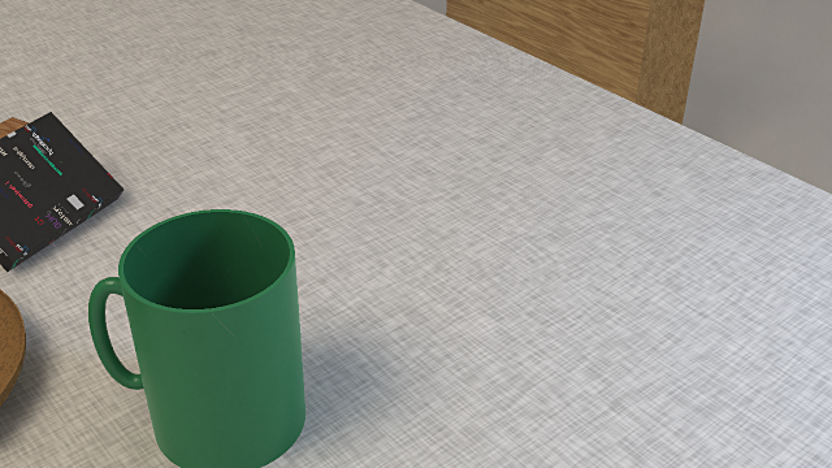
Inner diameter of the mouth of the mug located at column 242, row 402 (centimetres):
9.4
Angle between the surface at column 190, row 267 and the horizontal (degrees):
90
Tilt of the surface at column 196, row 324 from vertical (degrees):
0
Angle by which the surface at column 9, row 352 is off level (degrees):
33
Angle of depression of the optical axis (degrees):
35
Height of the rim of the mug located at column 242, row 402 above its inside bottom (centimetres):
12.7
